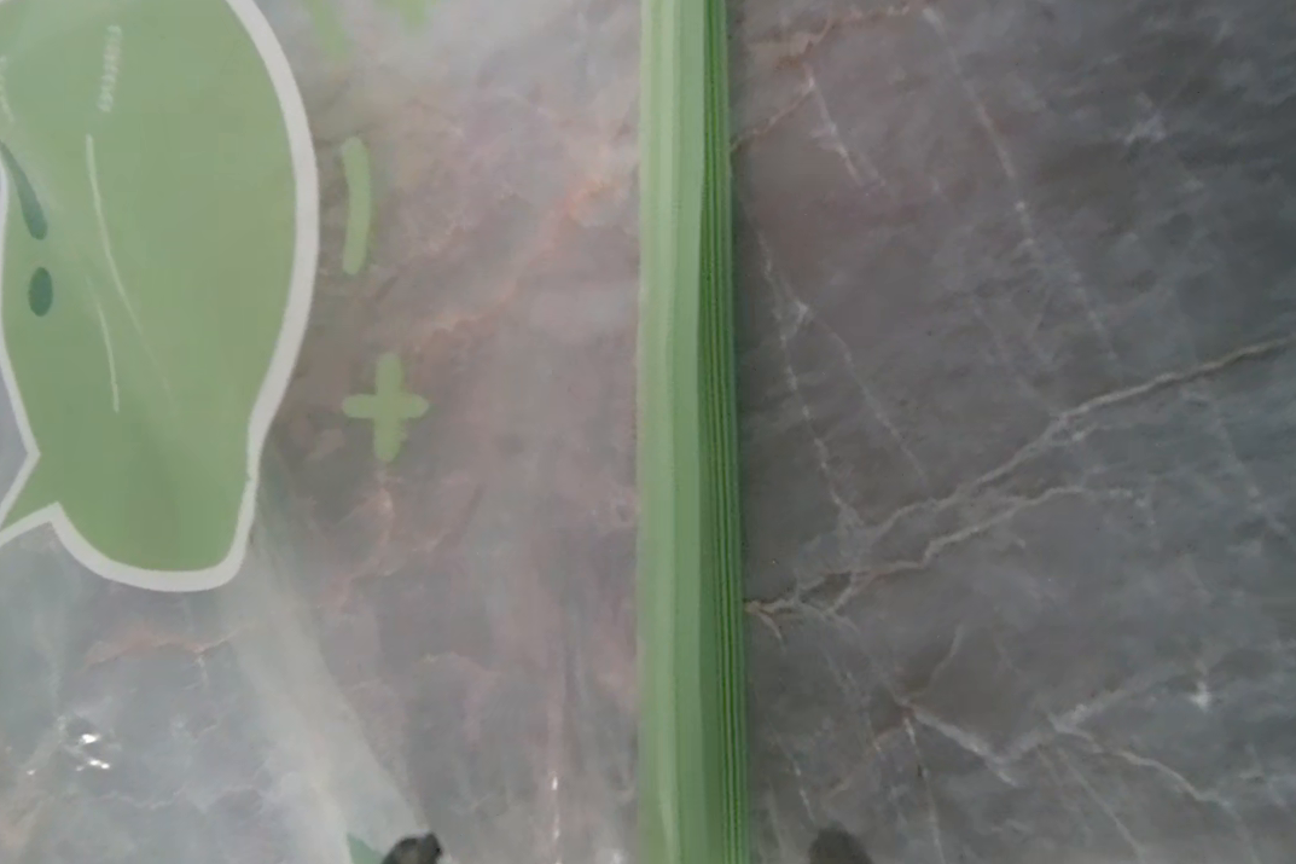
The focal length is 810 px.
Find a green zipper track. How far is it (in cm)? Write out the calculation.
Pixel: (690, 490)
Opposite edges: (641, 519), (739, 516)
Span in pixels = sqrt((739 - 641)^2 + (519 - 516)^2) = 98 px
Real span: about 1.4 cm
Distance = focal length * real span / span in pixels = 810 * 1.4 / 98 = 11.6 cm
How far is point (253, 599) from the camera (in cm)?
14.9
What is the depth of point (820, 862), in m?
0.089
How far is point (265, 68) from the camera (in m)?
0.147
